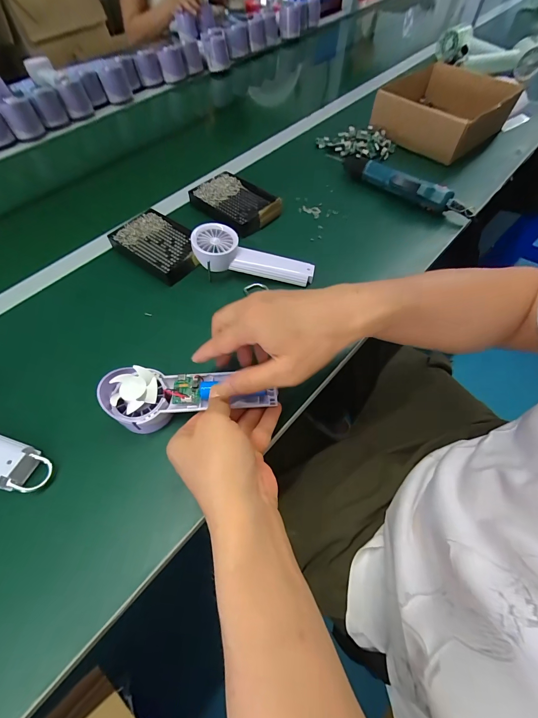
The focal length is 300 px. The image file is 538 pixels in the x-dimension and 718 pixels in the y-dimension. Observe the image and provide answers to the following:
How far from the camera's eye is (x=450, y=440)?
417 mm

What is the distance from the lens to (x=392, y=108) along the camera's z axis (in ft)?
1.94

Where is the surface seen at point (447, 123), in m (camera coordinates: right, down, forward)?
(0.357, -0.473, 0.628)

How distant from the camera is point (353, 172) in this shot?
0.57 meters

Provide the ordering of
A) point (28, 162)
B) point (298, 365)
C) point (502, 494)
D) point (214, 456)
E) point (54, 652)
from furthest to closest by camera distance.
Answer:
point (28, 162)
point (54, 652)
point (502, 494)
point (298, 365)
point (214, 456)

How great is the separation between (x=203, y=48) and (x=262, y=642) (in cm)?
121.2

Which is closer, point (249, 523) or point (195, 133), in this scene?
point (249, 523)

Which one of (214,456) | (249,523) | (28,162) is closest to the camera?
(249,523)

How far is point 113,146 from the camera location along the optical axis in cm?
83.8

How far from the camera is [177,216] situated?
1.794ft

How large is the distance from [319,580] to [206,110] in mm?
1268

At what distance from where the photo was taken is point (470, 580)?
8.78 inches

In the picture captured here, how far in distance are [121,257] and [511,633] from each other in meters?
0.56

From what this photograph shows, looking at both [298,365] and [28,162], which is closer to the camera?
[298,365]

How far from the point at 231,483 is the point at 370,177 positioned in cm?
55.9

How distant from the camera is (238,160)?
2.003 ft

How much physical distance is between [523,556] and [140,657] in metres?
0.40

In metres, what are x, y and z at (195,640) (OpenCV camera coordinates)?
(-0.093, 0.351, 0.370)

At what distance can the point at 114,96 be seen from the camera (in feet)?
2.49

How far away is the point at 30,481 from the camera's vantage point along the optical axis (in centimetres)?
28.3

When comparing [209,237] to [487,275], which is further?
[209,237]

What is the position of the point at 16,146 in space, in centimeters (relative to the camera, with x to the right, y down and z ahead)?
(-56.8, -47.4, 66.4)

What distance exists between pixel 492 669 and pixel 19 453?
0.41 m
